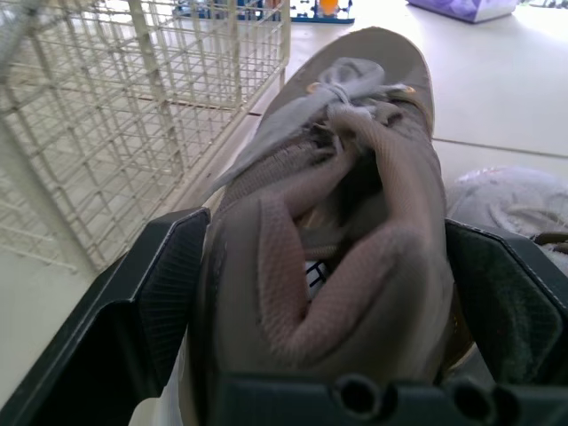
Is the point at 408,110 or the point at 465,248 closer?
the point at 465,248

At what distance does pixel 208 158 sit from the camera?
0.631 feet

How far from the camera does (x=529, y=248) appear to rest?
72 millimetres

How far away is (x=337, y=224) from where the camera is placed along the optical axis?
84 mm

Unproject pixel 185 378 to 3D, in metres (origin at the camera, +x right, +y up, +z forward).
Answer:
(-0.022, -0.038, 0.076)

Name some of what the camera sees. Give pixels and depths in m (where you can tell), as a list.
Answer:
- big shoe [354, 132]: 0.095 m
- grey shoe [520, 200]

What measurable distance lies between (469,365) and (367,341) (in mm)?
35

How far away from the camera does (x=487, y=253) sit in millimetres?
74

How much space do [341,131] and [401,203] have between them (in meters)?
0.030

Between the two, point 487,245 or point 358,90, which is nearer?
point 487,245

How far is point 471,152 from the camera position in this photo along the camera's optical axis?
226mm

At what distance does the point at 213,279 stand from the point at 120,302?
21 millimetres

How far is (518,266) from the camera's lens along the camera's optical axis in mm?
67

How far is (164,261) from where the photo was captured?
0.067m

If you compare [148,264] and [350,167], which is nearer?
[148,264]

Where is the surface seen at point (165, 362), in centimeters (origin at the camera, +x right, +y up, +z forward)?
(-2.3, -3.0, 6.7)

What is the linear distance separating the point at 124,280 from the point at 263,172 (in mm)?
52

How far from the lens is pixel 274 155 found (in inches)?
4.06
